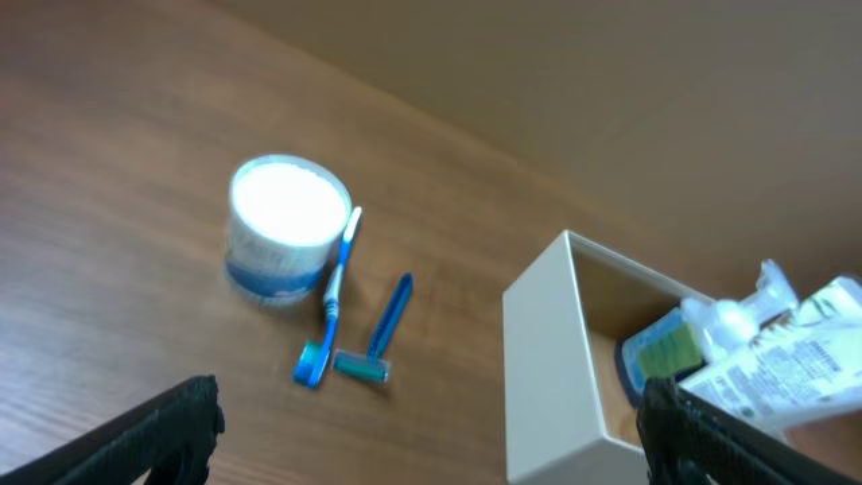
- side shift to align with the jar near (287, 225) (centimetres; use signs: + is left): +9.5
- the jar near (287, 225) depth (centimetres): 28.6
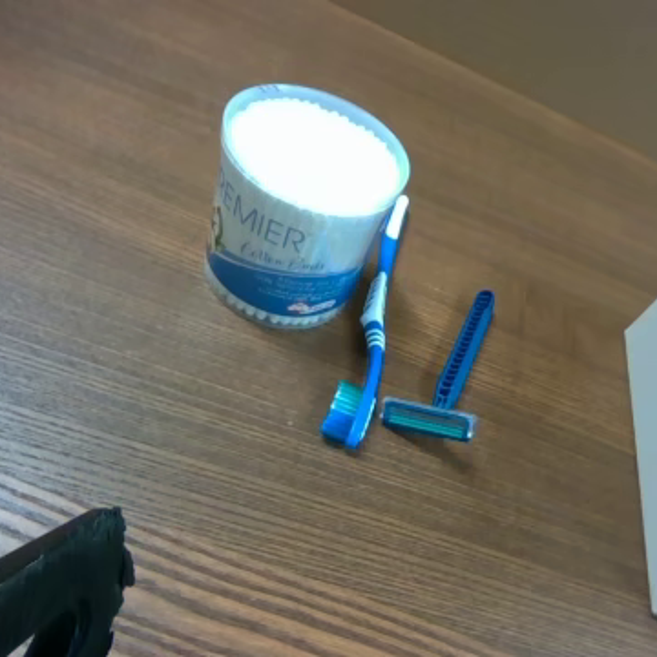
- side shift to align with the blue razor near (451, 367) (centimetres; count left as positive): -1.8
- the round white-lidded jar near (303, 207) depth (centimetres): 23.1
